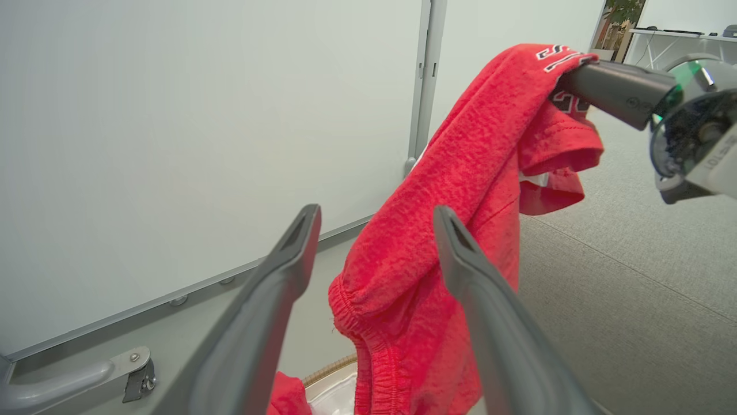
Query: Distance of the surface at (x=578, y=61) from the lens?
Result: Roughly 150 mm
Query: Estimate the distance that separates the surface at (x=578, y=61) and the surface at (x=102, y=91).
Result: Roughly 576 mm
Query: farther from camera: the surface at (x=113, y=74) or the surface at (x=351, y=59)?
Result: The surface at (x=351, y=59)
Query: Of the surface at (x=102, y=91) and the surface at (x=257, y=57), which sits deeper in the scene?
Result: The surface at (x=257, y=57)
